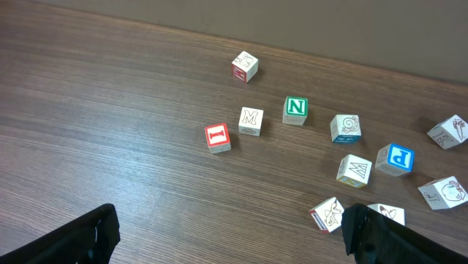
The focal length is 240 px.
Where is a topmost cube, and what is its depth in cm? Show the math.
Pixel: (246, 61)
Edges: (238, 77), (251, 56)
Size in pixels = sqrt((251 - 238)^2 + (77 - 56)^2) = 25 px
Real size ≈ 3.8 cm
Depth = focal length * real size / size in pixels = 240 * 3.8 / 25 = 36.5 cm
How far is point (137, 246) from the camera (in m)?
0.300
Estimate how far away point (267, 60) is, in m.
0.405
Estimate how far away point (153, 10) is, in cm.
42.4
